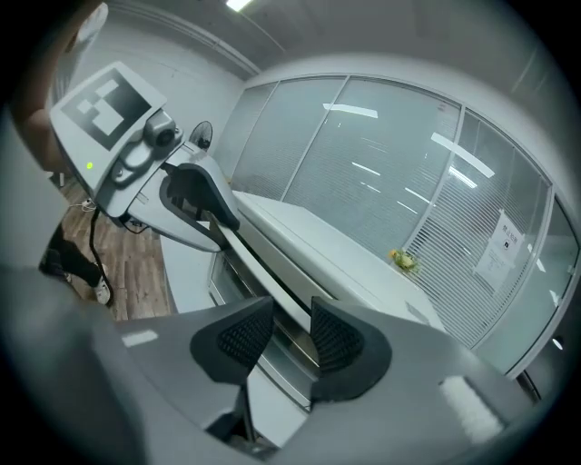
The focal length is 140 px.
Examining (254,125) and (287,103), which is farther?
(254,125)

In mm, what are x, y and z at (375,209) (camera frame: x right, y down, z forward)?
(584, -152, 876)

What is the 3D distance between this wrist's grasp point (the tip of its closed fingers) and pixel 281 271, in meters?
0.049

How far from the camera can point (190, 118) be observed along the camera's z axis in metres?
1.712

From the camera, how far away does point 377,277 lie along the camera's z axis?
0.596 feet

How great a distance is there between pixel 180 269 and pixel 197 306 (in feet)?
0.426

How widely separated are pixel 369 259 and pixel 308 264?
0.178 m

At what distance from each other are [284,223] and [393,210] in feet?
3.053

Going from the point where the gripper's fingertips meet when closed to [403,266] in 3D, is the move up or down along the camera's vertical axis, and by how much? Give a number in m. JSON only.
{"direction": "down", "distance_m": 0.131}

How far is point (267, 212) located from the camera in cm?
20.8

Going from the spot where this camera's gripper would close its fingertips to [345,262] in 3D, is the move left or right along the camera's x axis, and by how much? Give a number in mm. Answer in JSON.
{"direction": "right", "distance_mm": 79}

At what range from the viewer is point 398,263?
0.610 metres

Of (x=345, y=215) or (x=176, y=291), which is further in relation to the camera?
(x=345, y=215)

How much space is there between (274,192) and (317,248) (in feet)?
4.353

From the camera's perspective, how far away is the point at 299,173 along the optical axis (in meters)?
1.233

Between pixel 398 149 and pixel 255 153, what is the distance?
155.8 cm

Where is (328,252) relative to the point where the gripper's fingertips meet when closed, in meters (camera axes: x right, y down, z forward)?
(0.054, -0.024, 0.071)

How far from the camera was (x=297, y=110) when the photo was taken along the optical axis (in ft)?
4.046

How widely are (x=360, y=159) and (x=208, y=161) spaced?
1106 mm

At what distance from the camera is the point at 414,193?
71.6 cm

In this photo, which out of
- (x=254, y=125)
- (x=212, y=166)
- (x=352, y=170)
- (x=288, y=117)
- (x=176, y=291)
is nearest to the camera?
(x=212, y=166)

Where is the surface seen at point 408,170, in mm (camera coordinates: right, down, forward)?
(790, -415, 728)

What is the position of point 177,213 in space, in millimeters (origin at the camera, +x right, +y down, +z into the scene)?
(-103, -15, 102)

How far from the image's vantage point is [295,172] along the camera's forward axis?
125.4cm

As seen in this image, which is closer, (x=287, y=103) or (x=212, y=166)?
(x=212, y=166)

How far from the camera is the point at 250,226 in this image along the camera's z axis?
19.2cm

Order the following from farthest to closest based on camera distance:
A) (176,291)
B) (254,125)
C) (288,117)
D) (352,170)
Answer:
(254,125)
(288,117)
(352,170)
(176,291)
